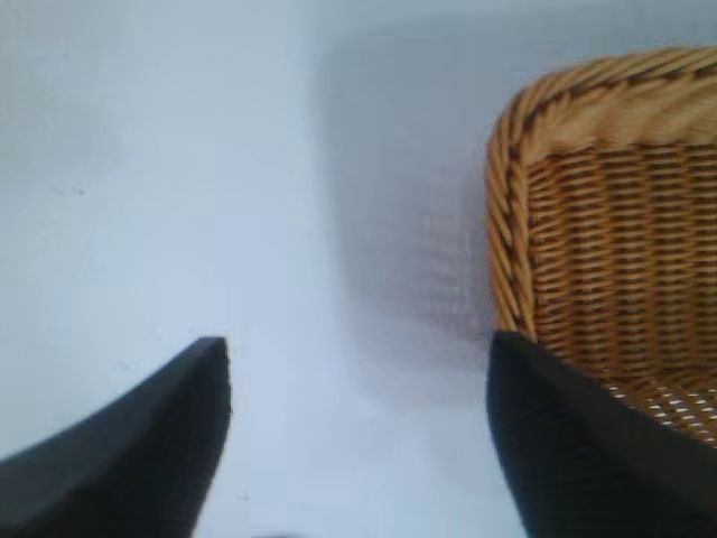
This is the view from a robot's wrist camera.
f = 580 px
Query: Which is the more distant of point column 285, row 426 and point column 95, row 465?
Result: point column 285, row 426
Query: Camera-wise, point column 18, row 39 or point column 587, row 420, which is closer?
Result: point column 587, row 420
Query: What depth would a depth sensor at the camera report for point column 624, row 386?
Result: about 0.281 meters
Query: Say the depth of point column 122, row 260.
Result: about 0.255 meters
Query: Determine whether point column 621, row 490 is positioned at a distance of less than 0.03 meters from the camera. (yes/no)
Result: no
